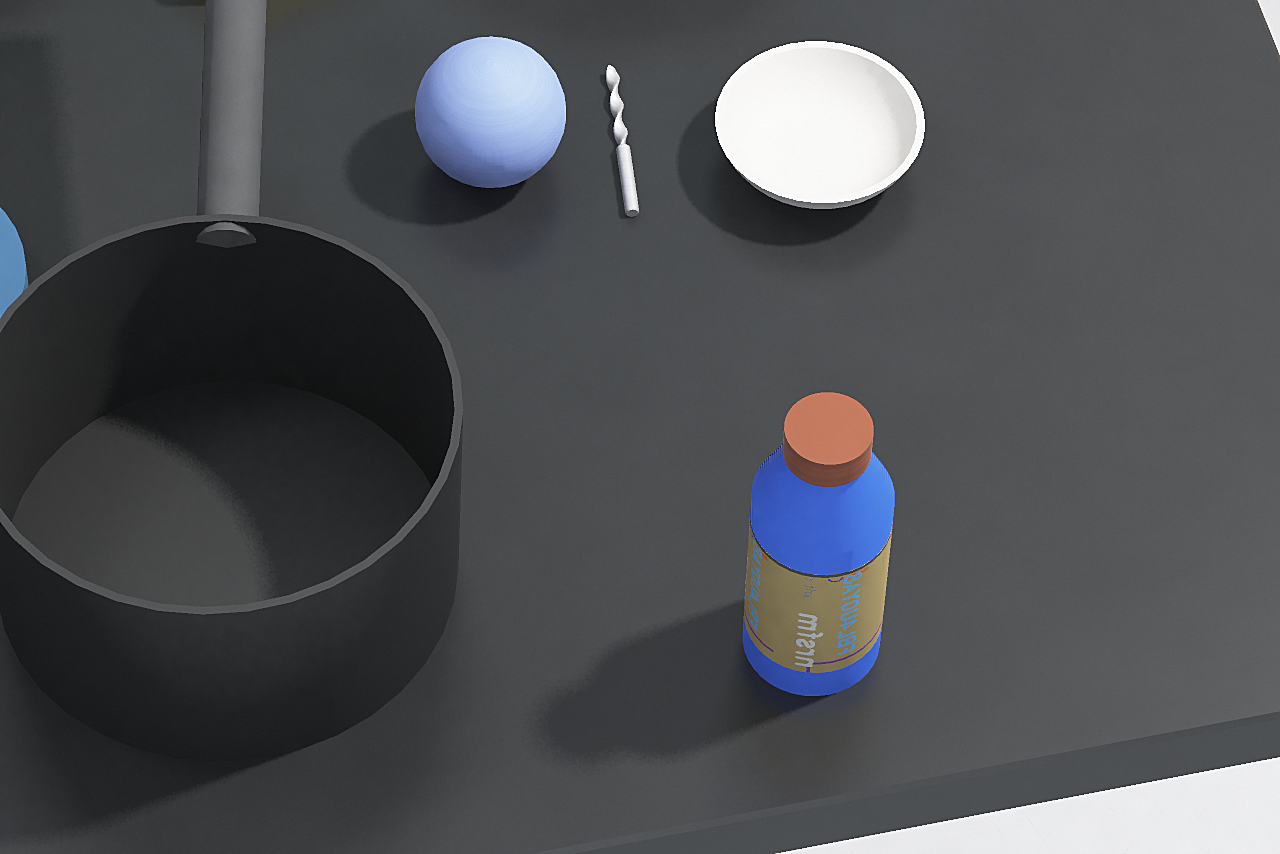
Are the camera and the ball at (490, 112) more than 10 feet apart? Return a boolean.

False

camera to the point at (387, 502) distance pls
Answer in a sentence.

Its depth is about 5.9 feet.

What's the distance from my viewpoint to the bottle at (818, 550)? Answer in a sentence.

I'd say 5.6 feet.

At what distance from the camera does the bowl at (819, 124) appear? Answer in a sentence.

It's about 6.3 feet away.

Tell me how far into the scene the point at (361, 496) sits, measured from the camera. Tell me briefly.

Roughly 5.9 feet from the viewpoint.

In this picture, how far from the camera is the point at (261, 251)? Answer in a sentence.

It's about 5.8 feet away.

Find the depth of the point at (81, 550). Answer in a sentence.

It's about 5.9 feet away.

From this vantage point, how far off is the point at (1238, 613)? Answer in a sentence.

The depth is 5.9 feet.

